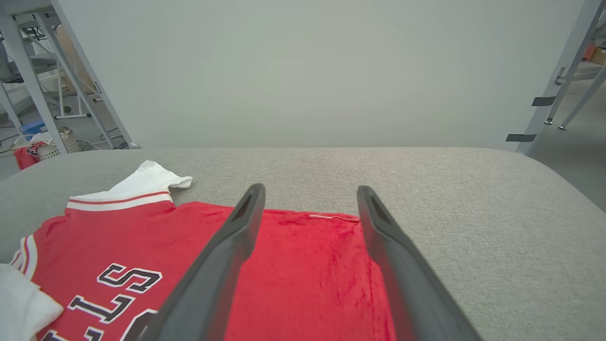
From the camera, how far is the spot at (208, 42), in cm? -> 55.7 cm
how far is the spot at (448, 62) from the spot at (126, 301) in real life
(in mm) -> 661 mm
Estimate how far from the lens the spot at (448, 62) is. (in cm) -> 49.0 cm
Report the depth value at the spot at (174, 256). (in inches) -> 9.7 in
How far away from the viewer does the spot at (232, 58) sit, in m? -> 0.570 m
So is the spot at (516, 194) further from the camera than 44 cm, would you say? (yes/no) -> no
